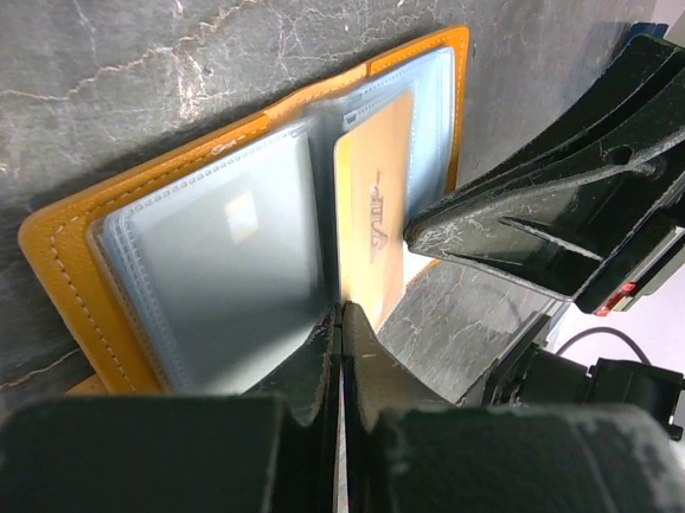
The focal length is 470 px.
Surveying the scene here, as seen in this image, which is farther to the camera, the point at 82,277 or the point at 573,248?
the point at 573,248

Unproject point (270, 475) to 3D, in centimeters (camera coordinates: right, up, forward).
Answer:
(-0.5, -1.5, 3.2)

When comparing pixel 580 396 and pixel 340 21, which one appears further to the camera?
pixel 580 396

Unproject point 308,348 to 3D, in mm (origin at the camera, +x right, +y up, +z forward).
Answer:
(-8, -21, 106)

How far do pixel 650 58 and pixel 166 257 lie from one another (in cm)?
18.6

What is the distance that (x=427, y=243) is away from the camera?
0.590 feet

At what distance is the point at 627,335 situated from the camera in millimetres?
708

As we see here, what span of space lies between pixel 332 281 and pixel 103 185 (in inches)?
3.05

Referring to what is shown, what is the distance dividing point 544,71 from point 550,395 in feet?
1.02

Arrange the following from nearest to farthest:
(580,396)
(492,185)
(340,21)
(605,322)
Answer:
(340,21)
(492,185)
(580,396)
(605,322)

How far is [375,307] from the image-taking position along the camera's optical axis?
0.572ft

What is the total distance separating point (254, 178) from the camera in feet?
0.36

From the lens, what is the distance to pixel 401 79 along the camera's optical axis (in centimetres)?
14.8

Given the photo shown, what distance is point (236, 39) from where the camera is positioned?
0.345 ft

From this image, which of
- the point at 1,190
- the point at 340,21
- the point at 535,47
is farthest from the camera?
the point at 535,47

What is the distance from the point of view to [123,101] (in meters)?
0.09

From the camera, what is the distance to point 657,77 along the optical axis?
17.0cm

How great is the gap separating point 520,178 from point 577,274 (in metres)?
0.05

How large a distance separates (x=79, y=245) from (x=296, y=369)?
1.83 inches

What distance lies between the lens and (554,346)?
71.1 cm

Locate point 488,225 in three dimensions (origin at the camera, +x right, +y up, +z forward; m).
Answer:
(0.057, 0.012, 0.181)

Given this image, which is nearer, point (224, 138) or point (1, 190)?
point (1, 190)

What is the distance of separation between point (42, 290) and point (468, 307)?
0.868 ft
